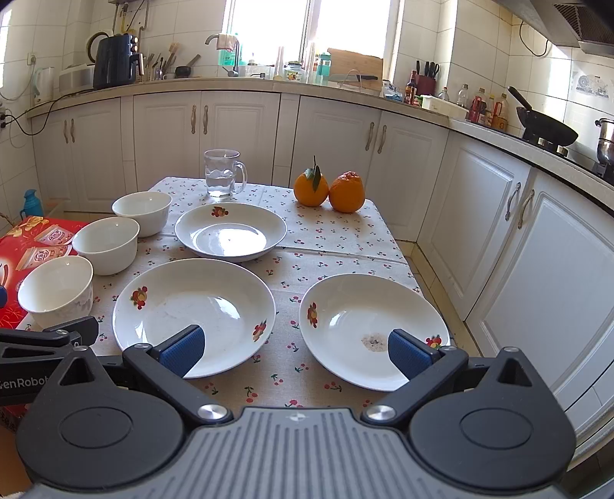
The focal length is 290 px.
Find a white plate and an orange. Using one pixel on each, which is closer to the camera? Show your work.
White plate: at (359, 309), depth ≈ 35.9 cm
Orange: at (346, 194), depth ≈ 59.8 cm
Depths: 35.9 < 59.8
Closer to the camera: white plate
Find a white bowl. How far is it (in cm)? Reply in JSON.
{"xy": [107, 241], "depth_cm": 37.6}
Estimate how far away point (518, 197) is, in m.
0.72
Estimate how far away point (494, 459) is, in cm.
3.5
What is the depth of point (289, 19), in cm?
131.3
